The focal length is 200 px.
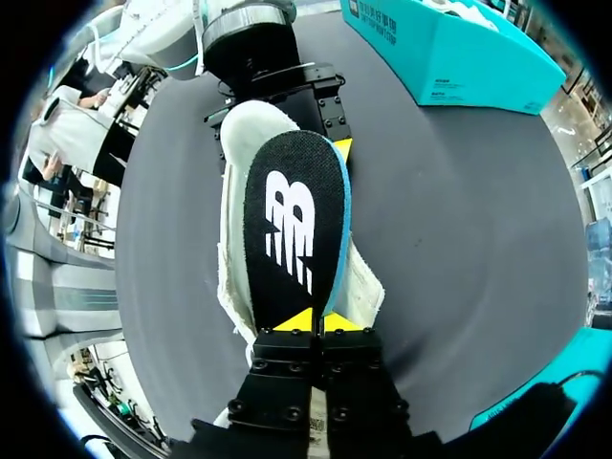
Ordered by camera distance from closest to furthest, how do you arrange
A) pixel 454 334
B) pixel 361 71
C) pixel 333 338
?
pixel 333 338, pixel 454 334, pixel 361 71

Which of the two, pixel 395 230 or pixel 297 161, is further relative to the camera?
pixel 395 230

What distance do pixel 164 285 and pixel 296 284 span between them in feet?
0.848

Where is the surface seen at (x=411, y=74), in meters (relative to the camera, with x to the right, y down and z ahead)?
(0.114, -0.200, 0.169)

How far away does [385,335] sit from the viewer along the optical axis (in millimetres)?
166

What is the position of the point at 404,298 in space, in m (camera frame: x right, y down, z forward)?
(0.078, 0.059, 0.168)

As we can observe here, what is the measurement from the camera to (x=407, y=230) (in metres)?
0.177

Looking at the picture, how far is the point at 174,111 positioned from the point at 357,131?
43.9cm

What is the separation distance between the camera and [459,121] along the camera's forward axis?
0.179m

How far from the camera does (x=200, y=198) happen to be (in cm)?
23.6

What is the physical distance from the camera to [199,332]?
0.679 ft

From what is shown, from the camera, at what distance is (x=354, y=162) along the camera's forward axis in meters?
0.198

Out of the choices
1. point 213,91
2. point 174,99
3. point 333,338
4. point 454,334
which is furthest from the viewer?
point 174,99

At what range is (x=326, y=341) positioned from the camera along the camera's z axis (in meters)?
0.077

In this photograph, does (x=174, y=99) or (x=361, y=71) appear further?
(x=174, y=99)

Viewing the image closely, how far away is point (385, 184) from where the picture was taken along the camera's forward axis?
0.188m

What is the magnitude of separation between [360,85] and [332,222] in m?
0.236

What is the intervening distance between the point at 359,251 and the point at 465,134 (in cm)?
19.9

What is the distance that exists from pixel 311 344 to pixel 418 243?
142mm

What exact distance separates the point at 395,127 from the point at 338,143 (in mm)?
93

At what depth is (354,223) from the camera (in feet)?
0.621

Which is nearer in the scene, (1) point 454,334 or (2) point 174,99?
(1) point 454,334

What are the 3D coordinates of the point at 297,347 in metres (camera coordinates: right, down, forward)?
(-0.009, 0.046, 0.073)
